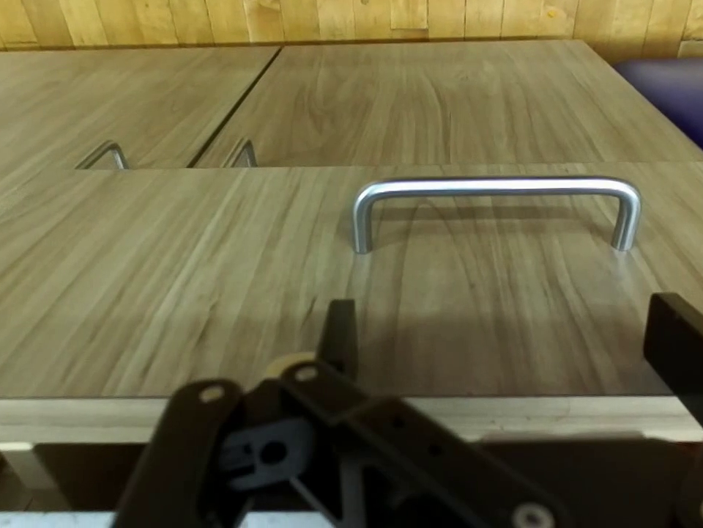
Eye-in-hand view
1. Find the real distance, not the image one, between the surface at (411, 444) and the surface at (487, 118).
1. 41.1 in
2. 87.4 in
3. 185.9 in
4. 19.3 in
4
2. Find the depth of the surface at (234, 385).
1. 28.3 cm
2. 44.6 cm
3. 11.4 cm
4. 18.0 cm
3
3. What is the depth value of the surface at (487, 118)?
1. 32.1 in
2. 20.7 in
2
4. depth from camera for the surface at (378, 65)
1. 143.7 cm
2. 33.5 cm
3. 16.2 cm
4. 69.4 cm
4
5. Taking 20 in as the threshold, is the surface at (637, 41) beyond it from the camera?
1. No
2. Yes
2
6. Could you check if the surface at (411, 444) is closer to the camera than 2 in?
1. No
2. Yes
1
